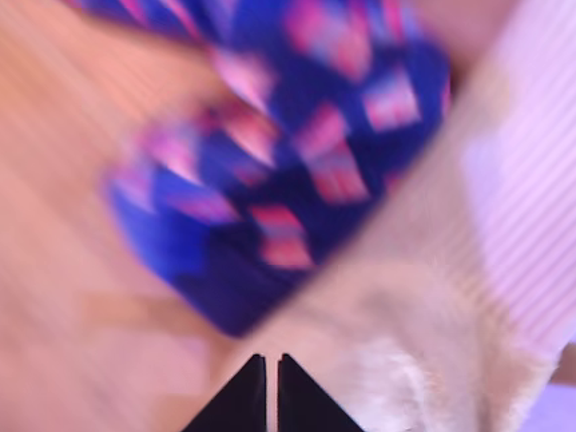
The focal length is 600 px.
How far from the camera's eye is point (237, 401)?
0.104 metres

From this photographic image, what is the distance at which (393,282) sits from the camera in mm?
186

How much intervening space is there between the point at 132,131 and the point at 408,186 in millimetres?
100

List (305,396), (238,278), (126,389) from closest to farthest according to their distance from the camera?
1. (305,396)
2. (238,278)
3. (126,389)

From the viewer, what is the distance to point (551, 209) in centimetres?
17.3

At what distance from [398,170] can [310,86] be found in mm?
51

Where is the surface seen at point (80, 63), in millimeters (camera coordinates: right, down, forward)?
(-78, -57, 228)

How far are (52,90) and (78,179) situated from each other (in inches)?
1.45

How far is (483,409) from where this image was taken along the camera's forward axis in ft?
0.533

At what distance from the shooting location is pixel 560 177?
0.173m

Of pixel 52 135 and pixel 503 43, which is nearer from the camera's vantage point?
pixel 503 43

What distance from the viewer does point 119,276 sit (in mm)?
215

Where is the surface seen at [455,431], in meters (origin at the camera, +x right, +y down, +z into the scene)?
(0.044, 0.056, 0.158)

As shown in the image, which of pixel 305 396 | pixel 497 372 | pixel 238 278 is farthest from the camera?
pixel 238 278

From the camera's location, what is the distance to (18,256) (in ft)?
0.751

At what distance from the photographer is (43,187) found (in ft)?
0.748

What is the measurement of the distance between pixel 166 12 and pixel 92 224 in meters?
0.079

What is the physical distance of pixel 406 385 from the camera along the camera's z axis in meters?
0.161

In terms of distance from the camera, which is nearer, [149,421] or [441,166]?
[441,166]

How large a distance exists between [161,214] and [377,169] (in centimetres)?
6.5

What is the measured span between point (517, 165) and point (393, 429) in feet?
0.271

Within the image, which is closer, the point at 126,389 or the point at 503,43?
the point at 503,43

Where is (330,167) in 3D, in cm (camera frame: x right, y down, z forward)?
(1.2, -1.4, 17.7)
